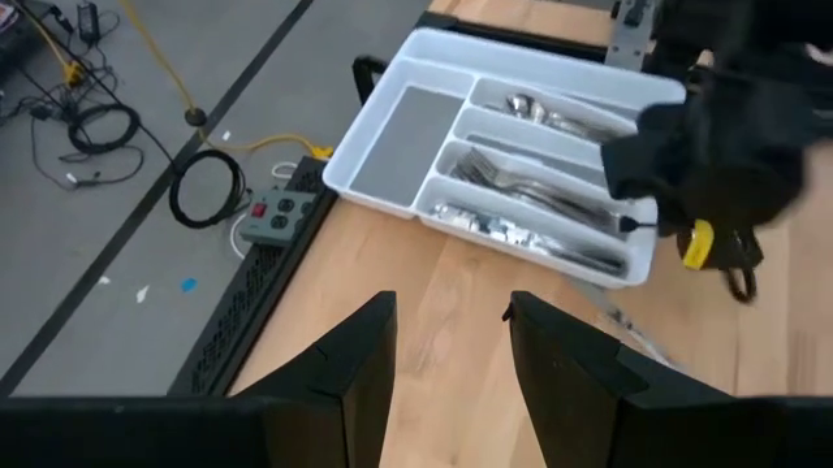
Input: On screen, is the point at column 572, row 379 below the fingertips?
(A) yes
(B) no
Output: A
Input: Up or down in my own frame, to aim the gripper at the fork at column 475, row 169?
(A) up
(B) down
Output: B
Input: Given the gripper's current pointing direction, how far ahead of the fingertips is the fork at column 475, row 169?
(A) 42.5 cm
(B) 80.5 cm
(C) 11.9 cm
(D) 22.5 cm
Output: A
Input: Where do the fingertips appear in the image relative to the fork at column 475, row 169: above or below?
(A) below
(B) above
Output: A
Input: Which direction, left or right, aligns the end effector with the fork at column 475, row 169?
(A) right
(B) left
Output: A
